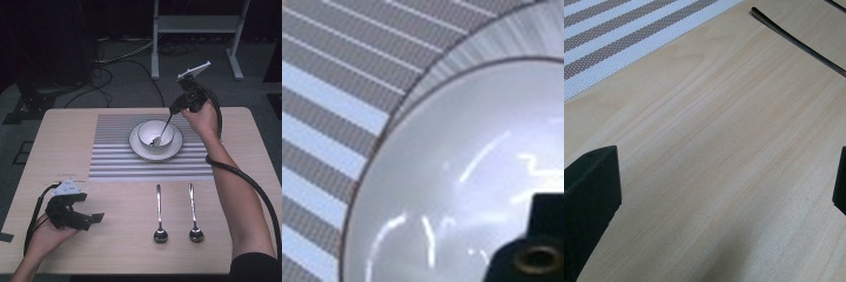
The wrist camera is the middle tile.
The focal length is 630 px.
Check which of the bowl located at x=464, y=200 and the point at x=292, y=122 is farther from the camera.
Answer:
The point at x=292, y=122
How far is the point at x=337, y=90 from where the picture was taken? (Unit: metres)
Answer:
0.326 metres
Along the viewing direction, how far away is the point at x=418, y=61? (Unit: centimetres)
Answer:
30.6 centimetres
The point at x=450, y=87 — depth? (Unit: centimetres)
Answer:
20.3 centimetres
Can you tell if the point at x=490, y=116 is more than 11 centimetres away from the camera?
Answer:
Yes
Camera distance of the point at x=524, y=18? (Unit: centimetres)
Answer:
24.8 centimetres
